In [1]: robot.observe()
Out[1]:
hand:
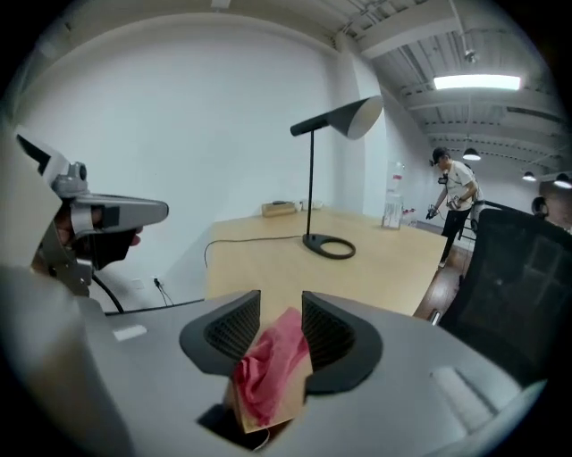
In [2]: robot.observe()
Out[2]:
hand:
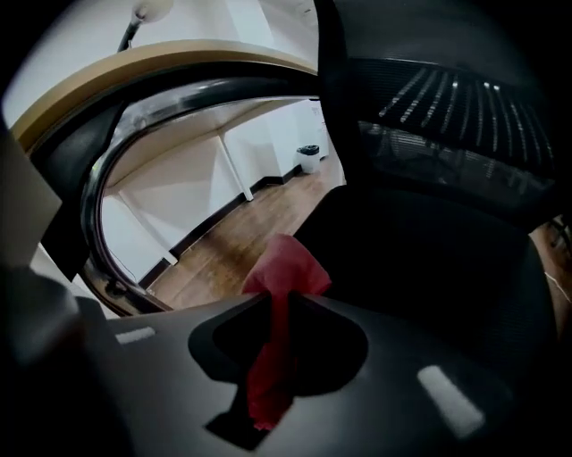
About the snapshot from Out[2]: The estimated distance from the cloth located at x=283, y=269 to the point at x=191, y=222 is 1187mm.
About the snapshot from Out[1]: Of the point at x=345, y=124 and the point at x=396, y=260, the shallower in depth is the point at x=345, y=124.
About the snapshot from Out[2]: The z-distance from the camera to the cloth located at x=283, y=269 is 112mm.
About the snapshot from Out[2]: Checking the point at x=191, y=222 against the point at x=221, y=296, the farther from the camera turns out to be the point at x=191, y=222.
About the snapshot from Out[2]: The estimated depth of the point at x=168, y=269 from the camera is 885mm.
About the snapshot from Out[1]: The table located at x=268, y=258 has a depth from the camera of 425mm.
